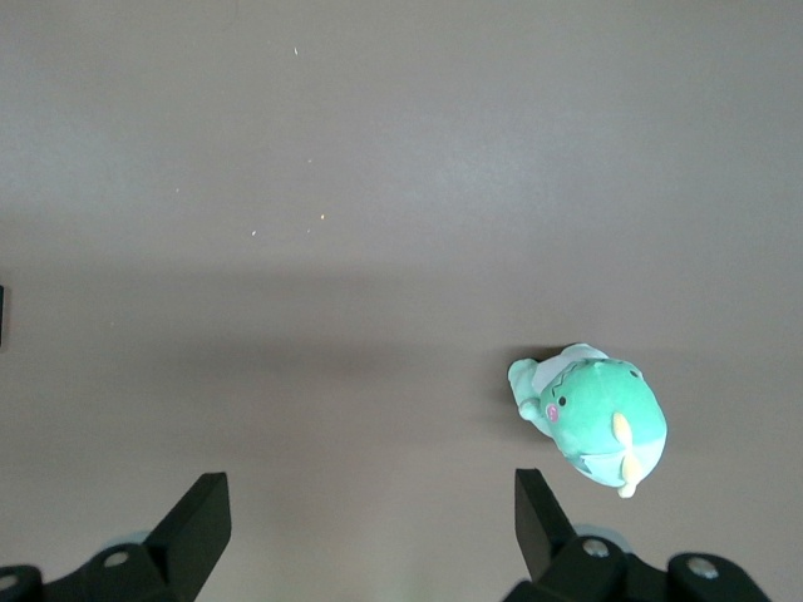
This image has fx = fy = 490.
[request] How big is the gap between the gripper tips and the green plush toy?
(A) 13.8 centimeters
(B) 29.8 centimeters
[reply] (B) 29.8 centimeters
